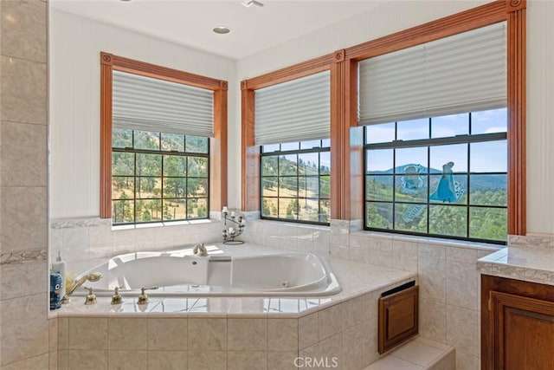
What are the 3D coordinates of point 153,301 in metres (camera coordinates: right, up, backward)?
(-0.70, -0.66, -2.00)

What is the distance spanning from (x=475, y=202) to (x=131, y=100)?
3.18m

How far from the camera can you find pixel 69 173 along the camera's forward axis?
3.03 meters

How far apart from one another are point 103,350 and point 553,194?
2.66m

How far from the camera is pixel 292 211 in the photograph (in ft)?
12.7

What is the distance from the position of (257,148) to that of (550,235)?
290cm

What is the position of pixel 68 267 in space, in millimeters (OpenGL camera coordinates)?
(-1684, -665, -2857)

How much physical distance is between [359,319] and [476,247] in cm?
93

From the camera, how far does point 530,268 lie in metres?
1.59

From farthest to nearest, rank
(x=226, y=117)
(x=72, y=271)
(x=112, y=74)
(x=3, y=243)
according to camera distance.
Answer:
(x=226, y=117)
(x=112, y=74)
(x=72, y=271)
(x=3, y=243)

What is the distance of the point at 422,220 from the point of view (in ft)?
9.29

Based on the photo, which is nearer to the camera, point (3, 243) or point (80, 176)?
point (3, 243)

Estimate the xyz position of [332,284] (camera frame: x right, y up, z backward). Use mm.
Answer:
(361, -644, -2287)

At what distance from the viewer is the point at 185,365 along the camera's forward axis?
70.4 inches

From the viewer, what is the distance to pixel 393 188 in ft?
9.88

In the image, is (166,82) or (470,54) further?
(166,82)

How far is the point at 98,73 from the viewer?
321cm

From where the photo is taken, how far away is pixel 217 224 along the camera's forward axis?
409 centimetres

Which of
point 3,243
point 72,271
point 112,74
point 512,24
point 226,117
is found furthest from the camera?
point 226,117

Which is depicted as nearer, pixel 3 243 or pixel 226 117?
pixel 3 243

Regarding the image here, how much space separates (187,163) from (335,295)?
2.54 meters

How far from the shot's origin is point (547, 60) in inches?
83.3

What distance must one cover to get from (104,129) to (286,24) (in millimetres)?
1921
